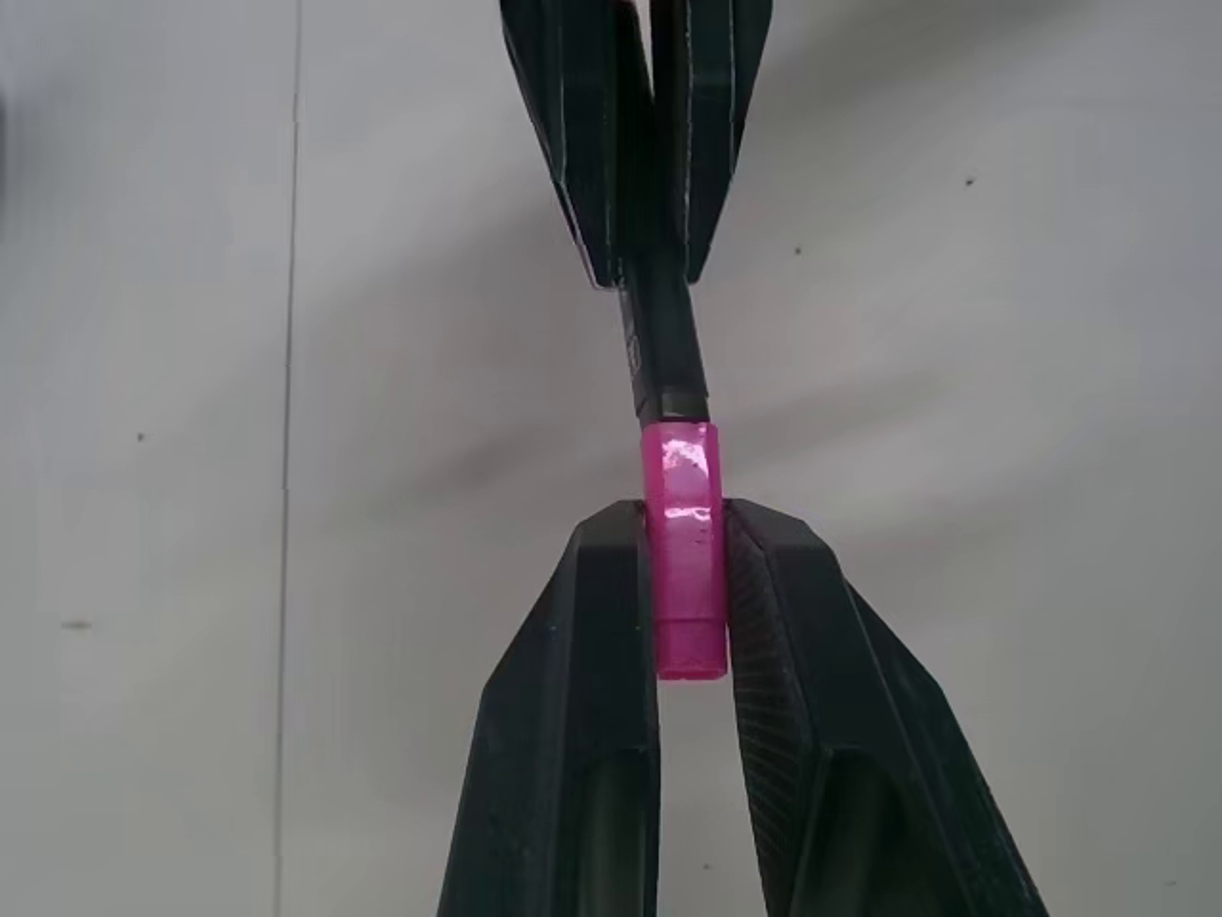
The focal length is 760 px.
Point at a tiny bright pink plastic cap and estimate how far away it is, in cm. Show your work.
Pixel: (686, 551)
Edge pixels: (678, 422), (693, 679)
Span in the image = sqrt((693 - 678)**2 + (679 - 422)**2) = 257 px
True span ~ 3.2 cm
Distance = focal length * true span / span in the image = 760 * 3.2 / 257 = 9.5 cm
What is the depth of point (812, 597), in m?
0.072
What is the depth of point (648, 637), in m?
0.068
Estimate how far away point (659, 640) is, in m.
0.091
